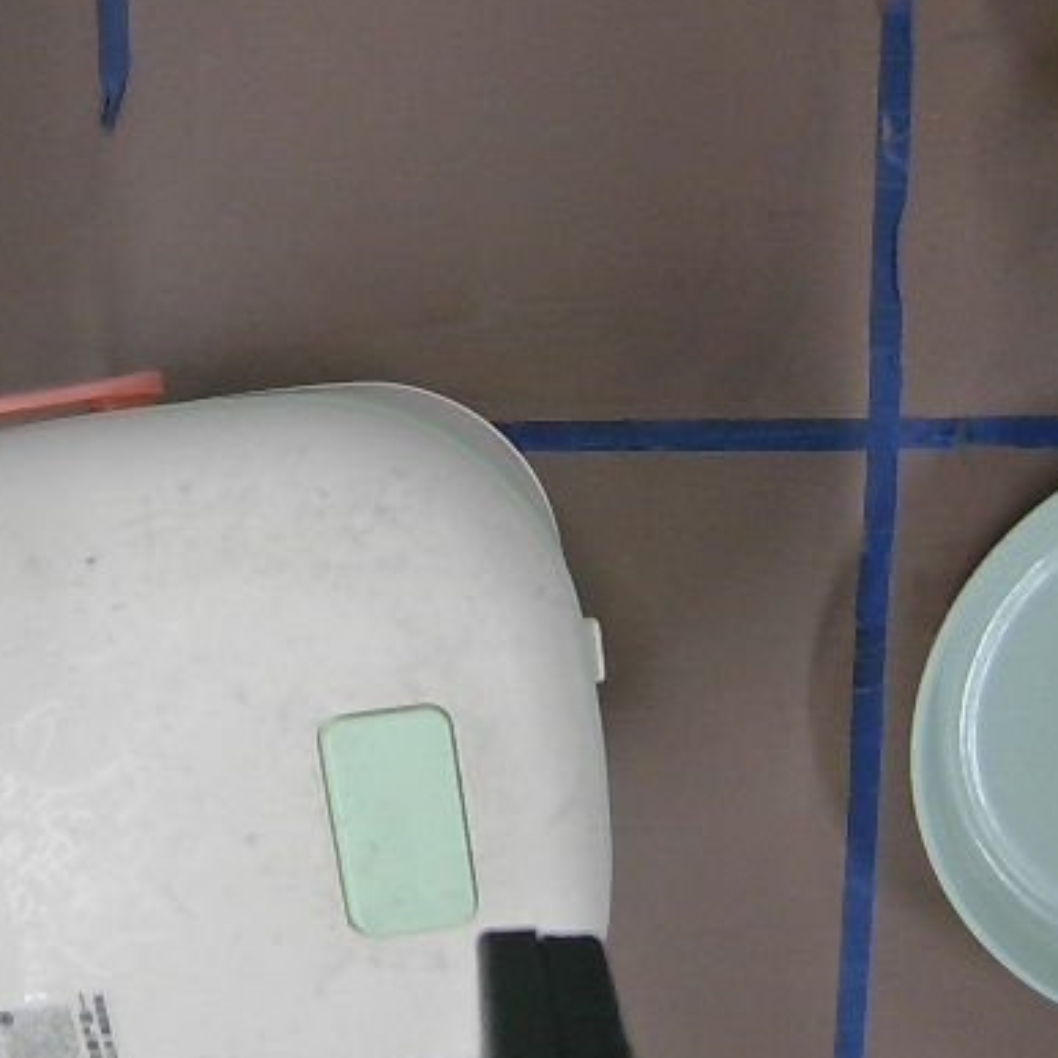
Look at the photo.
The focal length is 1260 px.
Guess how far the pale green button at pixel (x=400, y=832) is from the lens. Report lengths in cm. Approx. 24.4 centimetres.
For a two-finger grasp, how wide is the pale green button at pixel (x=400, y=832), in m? Approx. 0.025 metres.
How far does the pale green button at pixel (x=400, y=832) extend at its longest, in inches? Approx. 1.8 inches.
